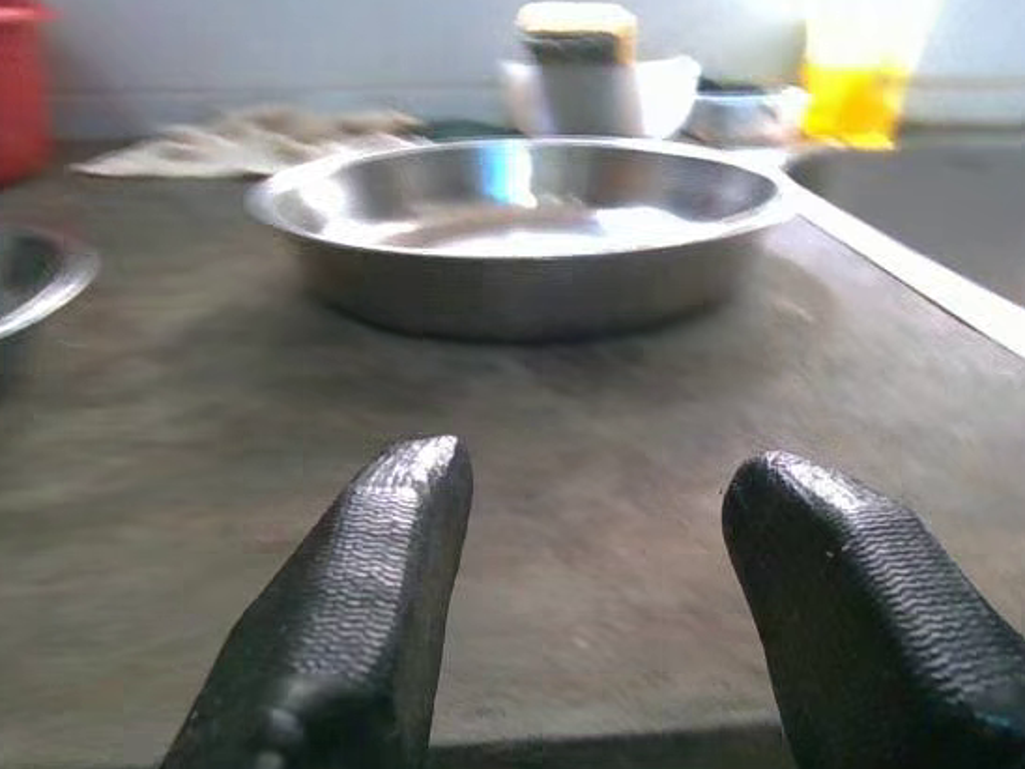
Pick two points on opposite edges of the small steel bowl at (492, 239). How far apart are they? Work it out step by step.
Real size ≈ 13.4 cm
Edge pixels: (290, 239), (752, 239)
Apparent size = 752 - 290 = 462 px
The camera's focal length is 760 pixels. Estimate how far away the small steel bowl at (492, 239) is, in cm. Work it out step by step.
Distance from the camera = focal length × real size / apparent size = 760 × 13.4 / 462 = 22.0 cm
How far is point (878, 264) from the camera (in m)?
0.285
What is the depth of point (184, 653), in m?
0.117
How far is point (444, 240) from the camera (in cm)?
30.5
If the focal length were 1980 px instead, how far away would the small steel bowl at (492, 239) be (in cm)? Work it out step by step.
Distance from the camera = focal length × real size / apparent size = 1980 × 13.4 / 462 = 57.4 cm
